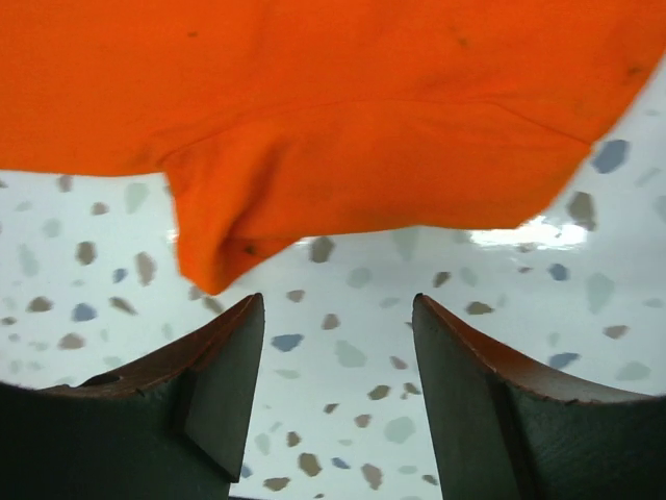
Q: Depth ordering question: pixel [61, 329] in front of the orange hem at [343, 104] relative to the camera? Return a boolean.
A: false
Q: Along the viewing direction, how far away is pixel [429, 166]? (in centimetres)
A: approximately 19.4 cm
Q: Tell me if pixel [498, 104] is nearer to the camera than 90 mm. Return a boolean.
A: false
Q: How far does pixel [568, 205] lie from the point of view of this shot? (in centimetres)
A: approximately 18.8 cm
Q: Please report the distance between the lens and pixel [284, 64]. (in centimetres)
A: approximately 19.1 cm
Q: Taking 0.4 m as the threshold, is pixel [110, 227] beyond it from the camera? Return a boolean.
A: false
